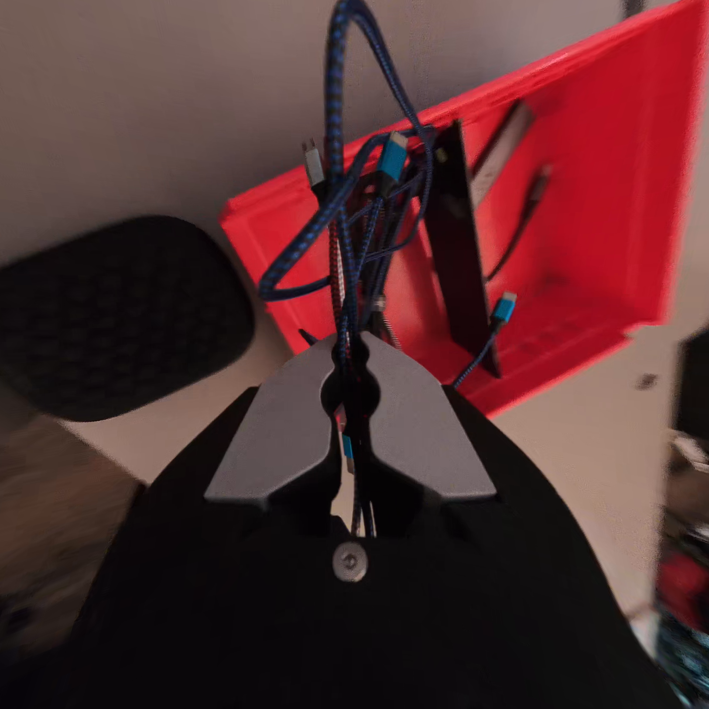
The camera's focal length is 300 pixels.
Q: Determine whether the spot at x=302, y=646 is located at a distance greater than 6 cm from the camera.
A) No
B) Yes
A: A
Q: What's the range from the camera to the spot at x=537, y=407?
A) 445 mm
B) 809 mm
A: A
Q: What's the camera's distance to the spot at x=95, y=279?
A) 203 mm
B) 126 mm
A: A
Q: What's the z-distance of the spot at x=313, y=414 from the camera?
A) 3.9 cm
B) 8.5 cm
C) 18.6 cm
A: B
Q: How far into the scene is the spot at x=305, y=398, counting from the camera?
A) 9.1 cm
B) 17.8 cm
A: A
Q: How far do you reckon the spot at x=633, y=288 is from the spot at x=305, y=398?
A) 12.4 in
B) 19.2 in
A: A
